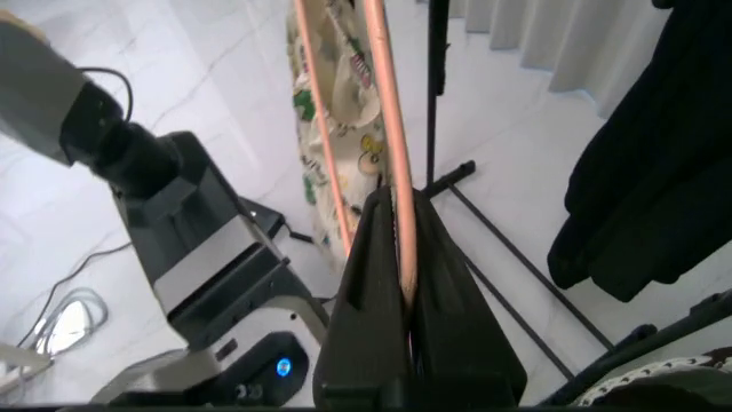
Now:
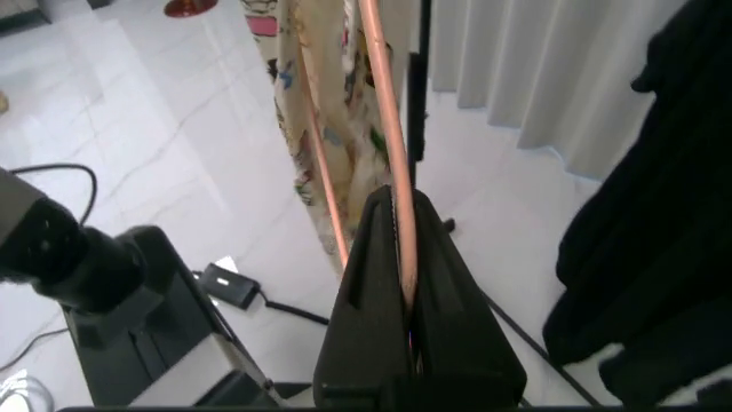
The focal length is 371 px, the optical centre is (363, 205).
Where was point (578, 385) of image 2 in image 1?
[584, 317]
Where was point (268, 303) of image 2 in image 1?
[292, 234]
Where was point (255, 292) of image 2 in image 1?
[280, 223]
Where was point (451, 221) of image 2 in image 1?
[471, 163]
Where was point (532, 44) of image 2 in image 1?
out of view
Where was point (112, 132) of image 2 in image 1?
[146, 74]
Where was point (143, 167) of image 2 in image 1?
[176, 108]
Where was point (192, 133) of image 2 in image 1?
[222, 75]
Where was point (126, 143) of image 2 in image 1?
[160, 85]
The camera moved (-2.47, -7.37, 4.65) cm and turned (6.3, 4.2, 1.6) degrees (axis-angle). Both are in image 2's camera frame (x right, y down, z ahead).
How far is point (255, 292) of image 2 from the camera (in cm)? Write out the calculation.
Same point in image 1: (280, 223)
Lens distortion: small
Corrected for the turn = (280, 223) rotated by (-6.3, -4.2, -1.6) degrees = (251, 268)
Parallax in y = 268 - 292 = -24 px
Pixels from centre = 268 - 205 = 63 px
Depth = (focal length * move down - pixels from centre * move ahead) / parallax = (371 * (-7.37) - 63 * 4.65) / (-24) = (-2734.27 - 292.95) / (-24) = -3027.22 / (-24) = 126.1 cm
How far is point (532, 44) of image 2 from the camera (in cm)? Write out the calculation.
Same point in image 1: out of view, so can't triangulate
Depth by eye: about 134.8 cm
